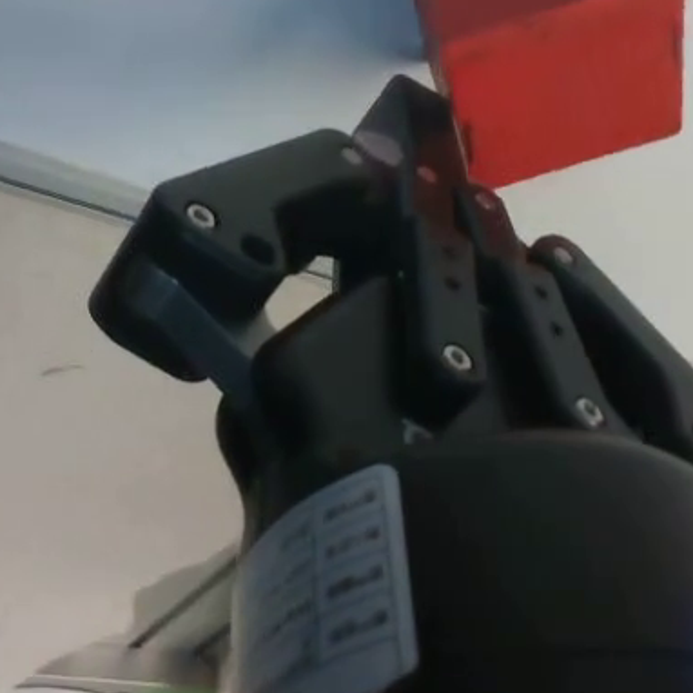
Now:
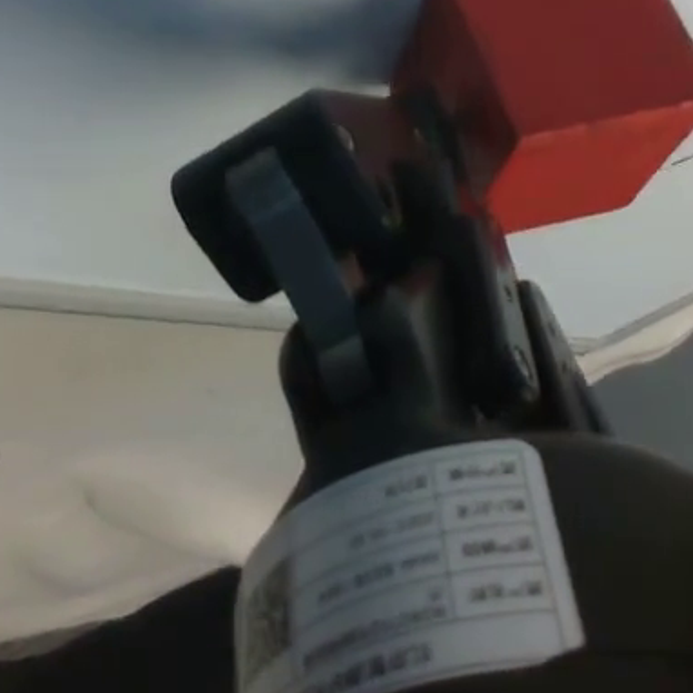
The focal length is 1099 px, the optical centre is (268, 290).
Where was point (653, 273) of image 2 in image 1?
out of view
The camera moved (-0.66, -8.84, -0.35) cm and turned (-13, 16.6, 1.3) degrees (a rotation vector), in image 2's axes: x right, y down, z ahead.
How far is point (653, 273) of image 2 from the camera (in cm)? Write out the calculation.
Match in image 1: out of view, so can't triangulate
Depth: about 54.2 cm
